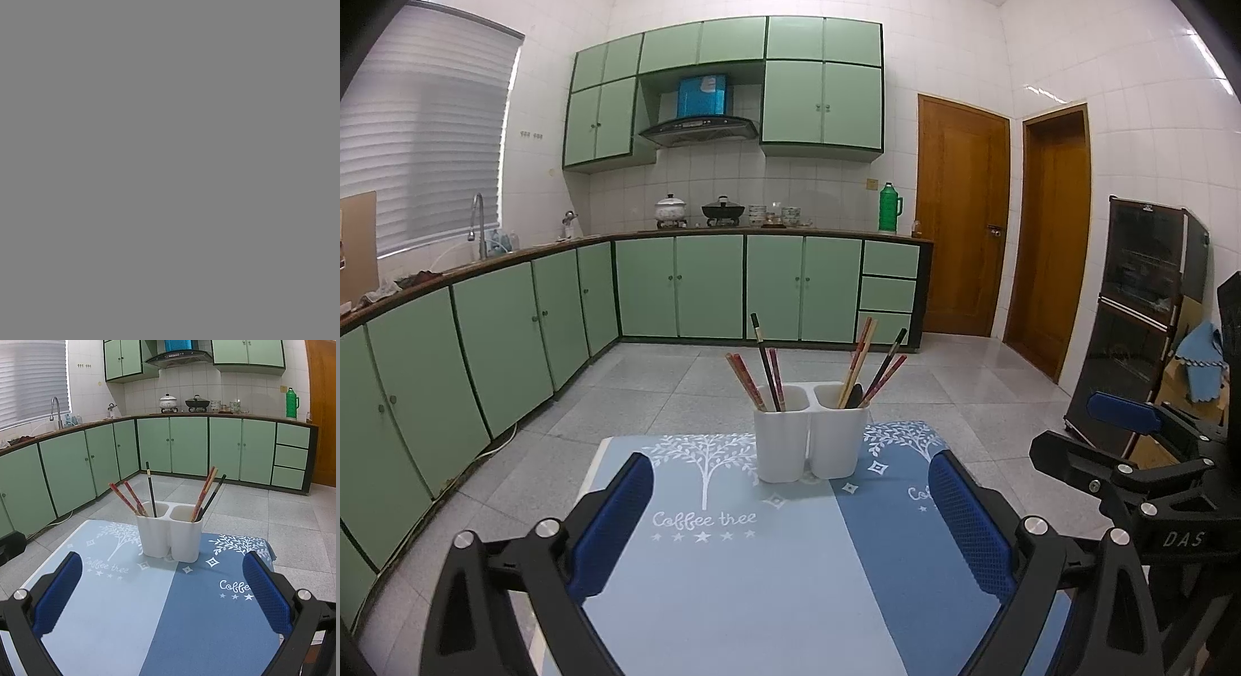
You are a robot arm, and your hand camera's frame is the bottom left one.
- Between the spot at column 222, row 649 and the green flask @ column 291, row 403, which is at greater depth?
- The green flask @ column 291, row 403.
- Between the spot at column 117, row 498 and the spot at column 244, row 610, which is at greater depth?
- The spot at column 117, row 498.
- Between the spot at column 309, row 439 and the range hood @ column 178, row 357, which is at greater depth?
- The range hood @ column 178, row 357.
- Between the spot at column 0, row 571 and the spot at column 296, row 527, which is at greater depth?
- The spot at column 296, row 527.
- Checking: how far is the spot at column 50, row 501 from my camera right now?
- 4.8 feet.
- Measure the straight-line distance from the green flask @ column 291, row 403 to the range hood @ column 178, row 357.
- 4.4 feet.
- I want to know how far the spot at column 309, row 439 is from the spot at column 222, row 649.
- 6.7 feet.
